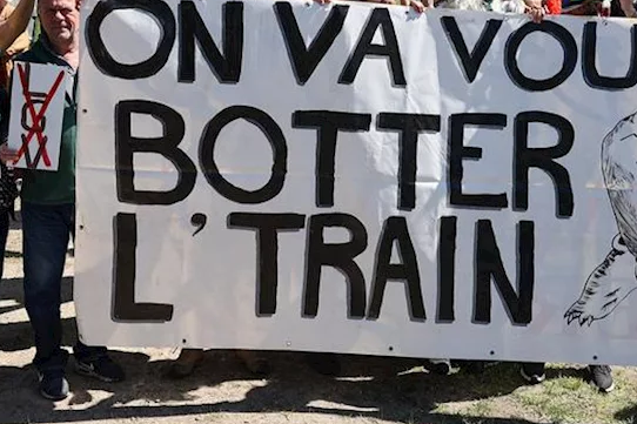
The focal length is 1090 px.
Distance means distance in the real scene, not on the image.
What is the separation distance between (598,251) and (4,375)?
9.84 feet

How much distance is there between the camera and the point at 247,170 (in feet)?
16.7

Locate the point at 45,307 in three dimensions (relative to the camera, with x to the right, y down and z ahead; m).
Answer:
(-1.27, 0.44, 5.31)

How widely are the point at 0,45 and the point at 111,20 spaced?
3.27 feet

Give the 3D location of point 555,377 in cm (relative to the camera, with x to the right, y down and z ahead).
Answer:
(125, 87, 568)

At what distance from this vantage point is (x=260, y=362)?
18.7 ft

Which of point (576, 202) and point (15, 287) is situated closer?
point (576, 202)

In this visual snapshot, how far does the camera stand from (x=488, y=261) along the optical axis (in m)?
5.06

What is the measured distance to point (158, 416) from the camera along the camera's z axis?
16.9 feet

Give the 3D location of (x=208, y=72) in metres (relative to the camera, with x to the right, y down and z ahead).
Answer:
(-0.50, -0.64, 5.04)

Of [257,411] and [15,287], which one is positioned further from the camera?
[15,287]

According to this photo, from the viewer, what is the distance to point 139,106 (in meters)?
5.06

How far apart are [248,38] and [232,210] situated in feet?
2.63

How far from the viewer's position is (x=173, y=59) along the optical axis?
5.04m

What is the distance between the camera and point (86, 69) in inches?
197

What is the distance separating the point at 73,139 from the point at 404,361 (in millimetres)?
2075

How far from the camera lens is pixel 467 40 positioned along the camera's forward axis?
16.4ft

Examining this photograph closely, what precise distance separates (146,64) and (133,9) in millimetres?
251

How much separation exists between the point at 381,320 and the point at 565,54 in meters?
1.51

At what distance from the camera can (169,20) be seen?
5027 millimetres
